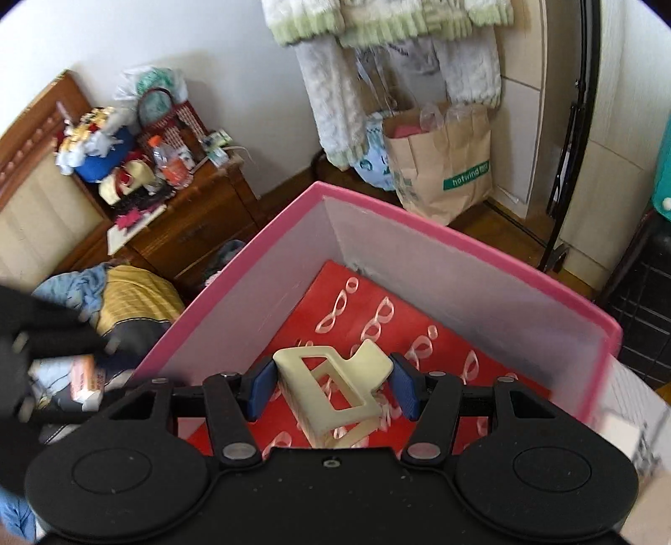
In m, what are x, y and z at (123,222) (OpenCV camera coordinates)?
(-0.600, -0.196, 0.749)

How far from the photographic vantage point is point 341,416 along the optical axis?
114mm

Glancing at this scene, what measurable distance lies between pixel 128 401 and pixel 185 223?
2.829 ft

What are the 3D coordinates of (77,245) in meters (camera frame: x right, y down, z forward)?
(-0.881, -0.155, 0.819)

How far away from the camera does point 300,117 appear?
1.175m

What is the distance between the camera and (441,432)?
0.062 m

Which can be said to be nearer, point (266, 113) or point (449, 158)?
point (449, 158)

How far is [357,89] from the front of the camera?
1.988ft

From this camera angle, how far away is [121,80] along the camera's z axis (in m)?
0.682

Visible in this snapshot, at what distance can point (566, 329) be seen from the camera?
0.132 meters

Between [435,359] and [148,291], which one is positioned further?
[148,291]

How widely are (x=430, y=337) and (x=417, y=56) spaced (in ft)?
3.418

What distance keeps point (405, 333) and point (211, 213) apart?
0.797 meters

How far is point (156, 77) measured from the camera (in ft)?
2.236

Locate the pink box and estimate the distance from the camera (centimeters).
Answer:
(461, 239), 15.2 centimeters

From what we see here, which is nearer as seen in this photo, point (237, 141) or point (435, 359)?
point (435, 359)

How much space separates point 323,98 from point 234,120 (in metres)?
0.617

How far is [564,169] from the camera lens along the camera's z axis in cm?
82.1
